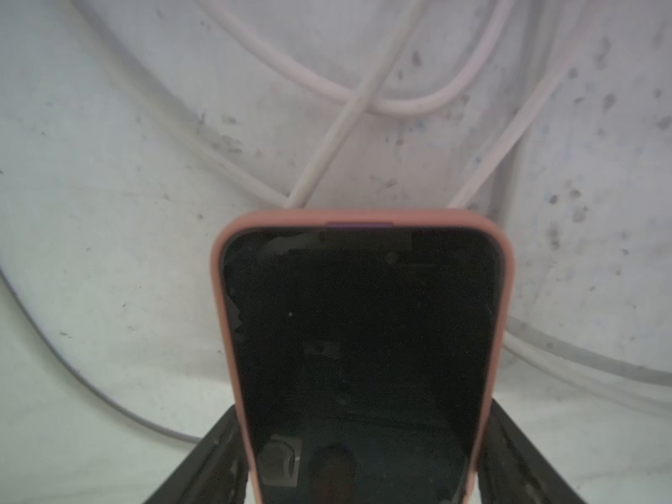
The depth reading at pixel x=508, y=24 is 6.7 centimetres.
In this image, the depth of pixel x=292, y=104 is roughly 7.7 centimetres.
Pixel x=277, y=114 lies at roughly 7.8 centimetres from the camera.
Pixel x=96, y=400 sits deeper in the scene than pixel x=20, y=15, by 3.8 centimetres.
